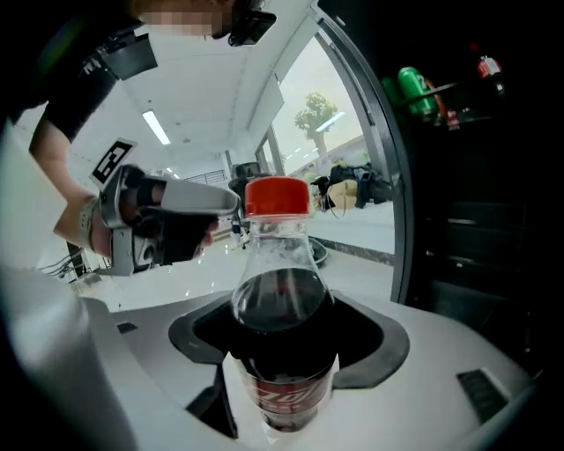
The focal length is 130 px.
**What's the camera's distance to the spot at (264, 157) (m)? Tell me briefly.**
I'd estimate 2.66 m.

**How far away from the viewer does the spot at (363, 152) sit (m)? Tell me briefly.**
Roughly 0.94 m from the viewpoint.

**Would you say the spot at (356, 202) lies more than 2 m from where the camera is? Yes or no?**
no

**Which object, the spot at (319, 256) or the spot at (370, 261), has more distance to the camera? Tell me briefly.**
Probably the spot at (319, 256).

**distance from camera to the spot at (223, 111) (m)? Tell me briefly.**
The spot at (223, 111) sits about 2.21 m away.

**does the camera sit more than 6 m from the spot at (251, 144)
Yes or no?**
no

